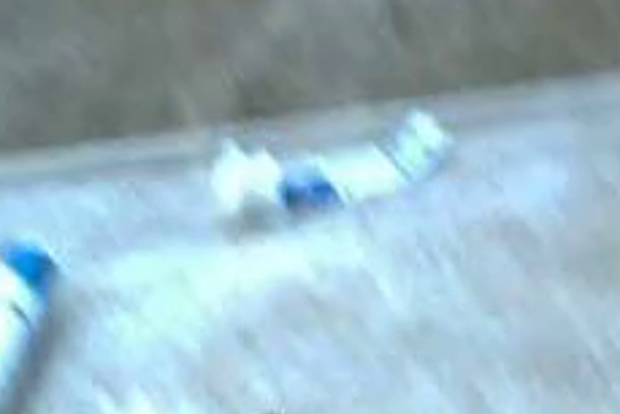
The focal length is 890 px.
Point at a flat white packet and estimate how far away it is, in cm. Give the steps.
Pixel: (334, 169)
Opposite edges: (208, 184), (446, 149)
Size in pixels = √((446 - 208)² + (184 - 149)²) = 241 px
Real size ≈ 15.9 cm
Distance = focal length · real size / size in pixels = 890 · 15.9 / 241 = 58.7 cm
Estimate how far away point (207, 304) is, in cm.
49.1
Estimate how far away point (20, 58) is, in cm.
73.0
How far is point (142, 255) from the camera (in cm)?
55.5
